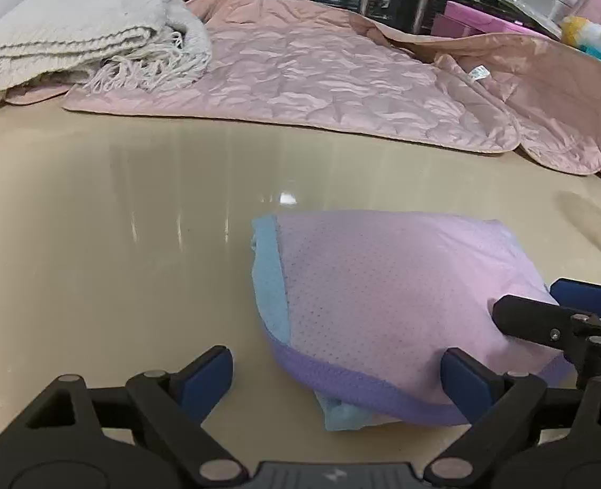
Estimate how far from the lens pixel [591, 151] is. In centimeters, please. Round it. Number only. 40
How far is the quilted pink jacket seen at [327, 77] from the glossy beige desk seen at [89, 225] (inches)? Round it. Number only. 14
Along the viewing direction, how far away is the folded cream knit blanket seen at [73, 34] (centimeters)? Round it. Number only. 34
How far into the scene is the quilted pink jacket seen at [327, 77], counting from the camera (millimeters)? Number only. 463
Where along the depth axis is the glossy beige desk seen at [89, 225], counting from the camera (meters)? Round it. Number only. 0.22
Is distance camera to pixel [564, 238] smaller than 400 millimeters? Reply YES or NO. YES
